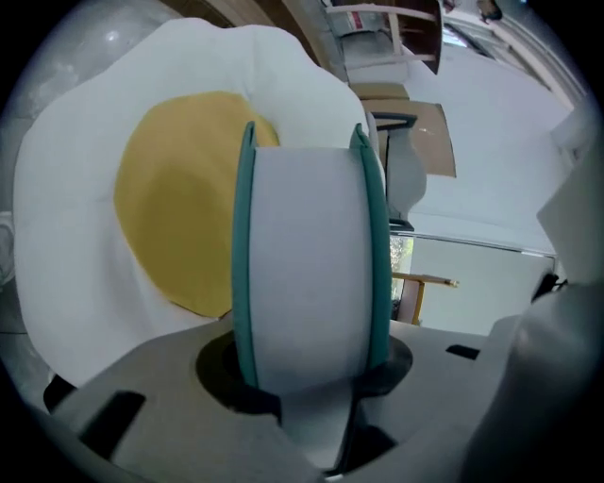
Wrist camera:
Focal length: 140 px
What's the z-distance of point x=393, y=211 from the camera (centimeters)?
69.5 centimeters
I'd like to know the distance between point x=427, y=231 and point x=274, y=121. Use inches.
41.5 inches
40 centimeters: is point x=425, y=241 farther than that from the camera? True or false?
True
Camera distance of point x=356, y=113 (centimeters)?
29.8 centimeters
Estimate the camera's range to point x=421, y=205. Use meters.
0.706 meters
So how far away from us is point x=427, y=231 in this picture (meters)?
0.770 meters
